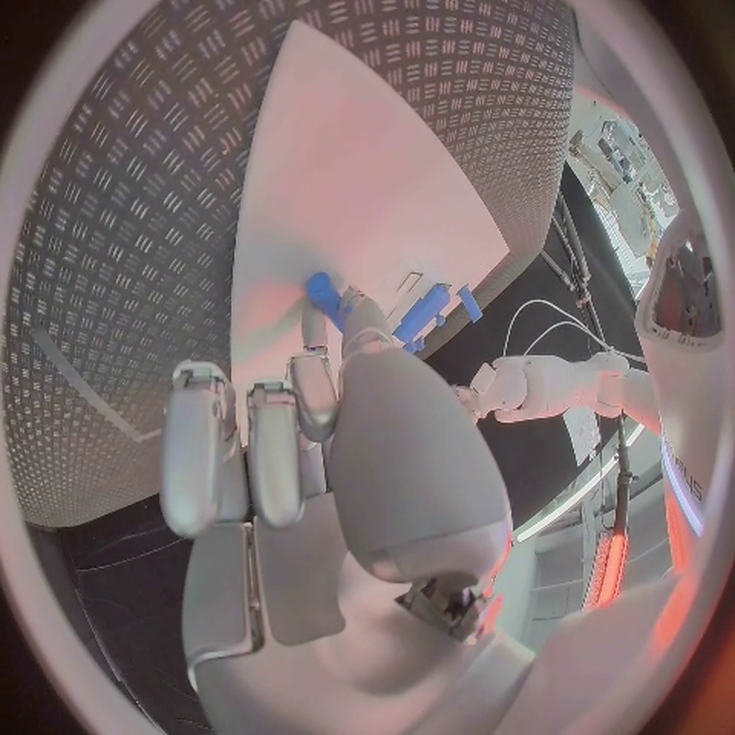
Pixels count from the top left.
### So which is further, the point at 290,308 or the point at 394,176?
The point at 290,308

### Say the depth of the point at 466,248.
Approx. 19.1 cm

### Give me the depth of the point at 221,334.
Approx. 11.0 cm

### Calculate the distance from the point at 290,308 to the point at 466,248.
Approx. 18.6 cm

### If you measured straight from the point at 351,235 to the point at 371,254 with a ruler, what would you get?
Approx. 2.5 cm

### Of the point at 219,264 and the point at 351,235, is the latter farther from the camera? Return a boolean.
True

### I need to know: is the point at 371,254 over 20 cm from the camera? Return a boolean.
False

